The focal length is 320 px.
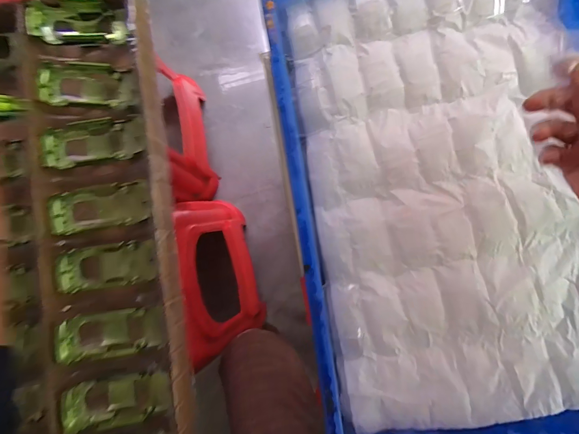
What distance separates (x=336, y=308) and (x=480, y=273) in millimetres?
154

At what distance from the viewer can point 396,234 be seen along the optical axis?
34.2 centimetres

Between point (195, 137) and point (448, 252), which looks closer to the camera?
point (448, 252)

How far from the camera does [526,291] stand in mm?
327

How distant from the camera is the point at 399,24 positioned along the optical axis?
0.364m

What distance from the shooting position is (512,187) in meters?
0.338

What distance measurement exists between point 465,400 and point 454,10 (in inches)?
16.30

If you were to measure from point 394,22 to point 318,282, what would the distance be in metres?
0.302

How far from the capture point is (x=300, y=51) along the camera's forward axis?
0.375 m

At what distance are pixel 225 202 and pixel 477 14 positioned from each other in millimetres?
673

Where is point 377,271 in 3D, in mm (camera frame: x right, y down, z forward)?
(94, 58, 342)

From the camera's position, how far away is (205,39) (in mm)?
945

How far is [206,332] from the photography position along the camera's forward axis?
0.531 metres

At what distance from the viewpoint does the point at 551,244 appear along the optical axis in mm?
334

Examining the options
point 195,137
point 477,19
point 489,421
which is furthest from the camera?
point 195,137

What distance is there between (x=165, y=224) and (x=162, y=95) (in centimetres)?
67.3

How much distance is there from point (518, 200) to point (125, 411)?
517 mm

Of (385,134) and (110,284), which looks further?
(110,284)

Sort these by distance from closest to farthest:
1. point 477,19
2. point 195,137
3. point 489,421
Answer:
point 489,421, point 477,19, point 195,137

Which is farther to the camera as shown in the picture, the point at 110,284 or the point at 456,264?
the point at 110,284

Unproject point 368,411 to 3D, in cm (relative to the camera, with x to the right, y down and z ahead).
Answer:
(8.2, 20.4, 33.5)

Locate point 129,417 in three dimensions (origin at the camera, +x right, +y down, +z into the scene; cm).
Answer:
(-19.8, 24.8, 39.8)

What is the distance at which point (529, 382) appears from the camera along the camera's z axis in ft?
1.052
